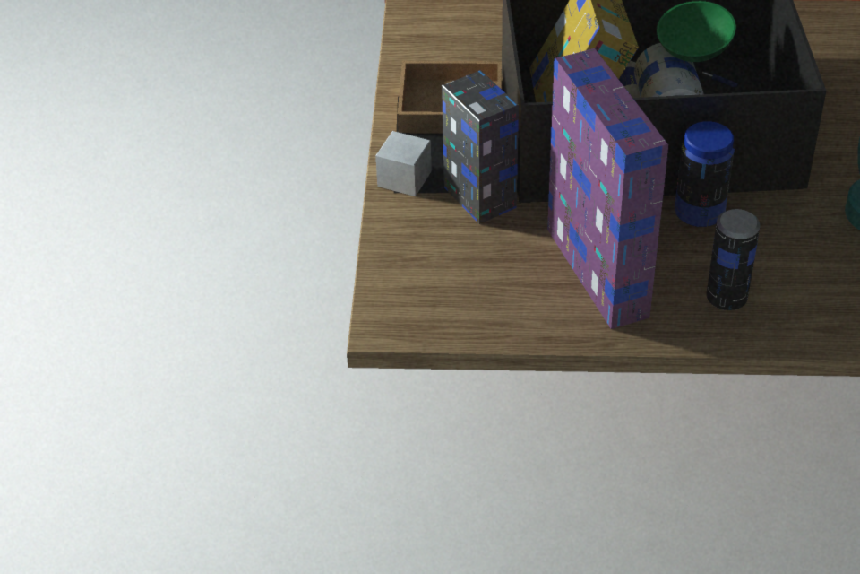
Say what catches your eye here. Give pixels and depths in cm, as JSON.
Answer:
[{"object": "bowl", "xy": [696, 30], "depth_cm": 222.2}, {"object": "can", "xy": [733, 259], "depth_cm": 194.3}]

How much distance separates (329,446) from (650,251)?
1028 mm

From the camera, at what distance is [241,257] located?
3132 millimetres

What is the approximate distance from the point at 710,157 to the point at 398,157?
42.4cm

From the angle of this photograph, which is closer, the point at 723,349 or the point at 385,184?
the point at 723,349

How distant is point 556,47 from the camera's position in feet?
7.25

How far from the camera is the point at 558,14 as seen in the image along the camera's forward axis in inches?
90.78

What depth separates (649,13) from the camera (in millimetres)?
2312

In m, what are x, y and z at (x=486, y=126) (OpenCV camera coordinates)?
(0.073, -0.206, 2.024)

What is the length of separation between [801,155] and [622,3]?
0.33m

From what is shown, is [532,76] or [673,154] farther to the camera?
[532,76]

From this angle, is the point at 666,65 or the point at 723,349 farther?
the point at 666,65

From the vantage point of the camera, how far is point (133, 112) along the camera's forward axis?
3470 millimetres

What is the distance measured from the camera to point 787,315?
6.572 feet

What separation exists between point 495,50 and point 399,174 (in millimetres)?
358

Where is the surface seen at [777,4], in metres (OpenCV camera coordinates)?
(0.502, -0.407, 2.272)

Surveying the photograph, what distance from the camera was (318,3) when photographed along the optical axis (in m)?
3.75

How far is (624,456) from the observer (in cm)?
275.2
